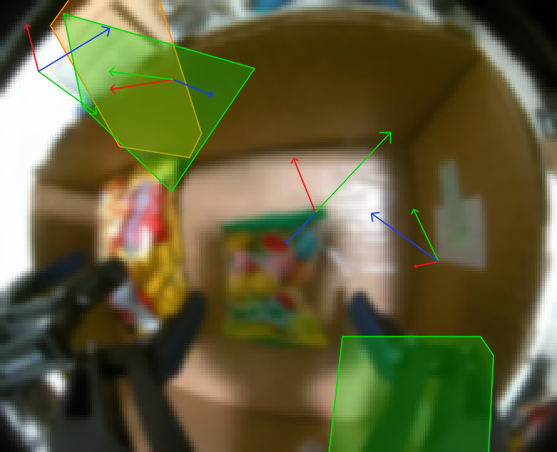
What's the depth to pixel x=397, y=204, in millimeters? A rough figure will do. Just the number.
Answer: 117
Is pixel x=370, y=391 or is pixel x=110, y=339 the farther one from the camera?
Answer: pixel x=110, y=339
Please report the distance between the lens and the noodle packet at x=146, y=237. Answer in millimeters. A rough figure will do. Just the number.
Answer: 141
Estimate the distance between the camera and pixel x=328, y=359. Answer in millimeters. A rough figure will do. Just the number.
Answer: 140
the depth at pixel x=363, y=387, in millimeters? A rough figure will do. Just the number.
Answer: 130
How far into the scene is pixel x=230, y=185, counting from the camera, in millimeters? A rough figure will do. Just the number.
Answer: 145
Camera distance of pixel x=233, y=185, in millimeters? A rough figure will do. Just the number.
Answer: 145
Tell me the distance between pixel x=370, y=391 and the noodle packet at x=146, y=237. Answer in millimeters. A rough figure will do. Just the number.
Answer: 217
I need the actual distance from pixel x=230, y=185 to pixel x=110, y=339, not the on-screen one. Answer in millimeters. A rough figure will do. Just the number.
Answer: 259
